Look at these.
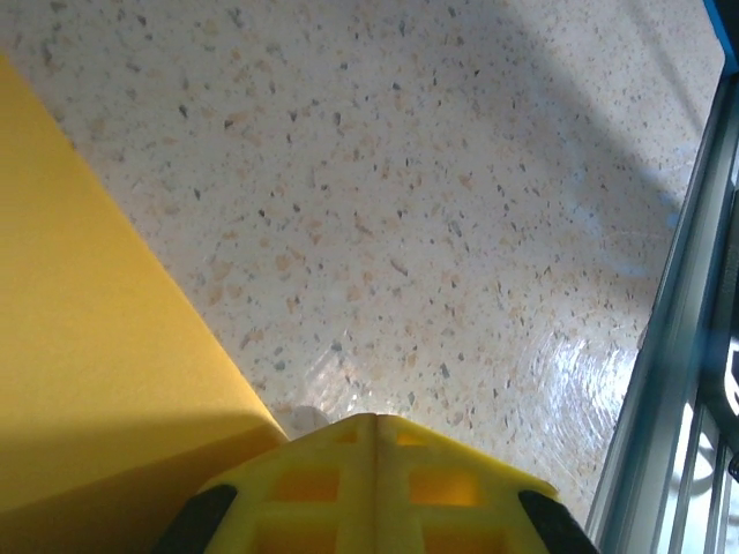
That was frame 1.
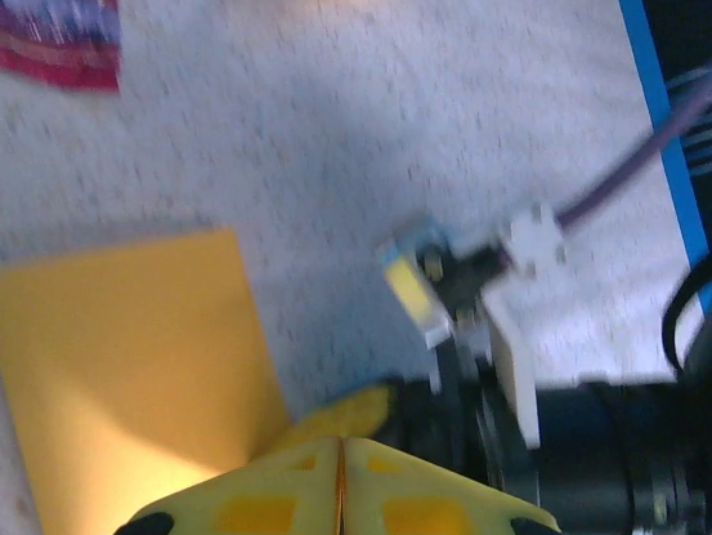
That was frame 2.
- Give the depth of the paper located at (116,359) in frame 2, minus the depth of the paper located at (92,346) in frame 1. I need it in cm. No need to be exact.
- 10 cm
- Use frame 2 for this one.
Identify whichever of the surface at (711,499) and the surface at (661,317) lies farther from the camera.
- The surface at (661,317)
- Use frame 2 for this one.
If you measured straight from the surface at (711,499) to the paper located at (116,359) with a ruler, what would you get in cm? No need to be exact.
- 20 cm
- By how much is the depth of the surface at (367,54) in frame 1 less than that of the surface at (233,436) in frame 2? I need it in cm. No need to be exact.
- 7 cm
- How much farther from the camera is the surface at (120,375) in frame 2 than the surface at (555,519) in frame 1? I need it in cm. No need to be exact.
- 12 cm
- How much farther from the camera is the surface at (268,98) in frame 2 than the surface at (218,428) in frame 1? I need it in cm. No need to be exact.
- 16 cm
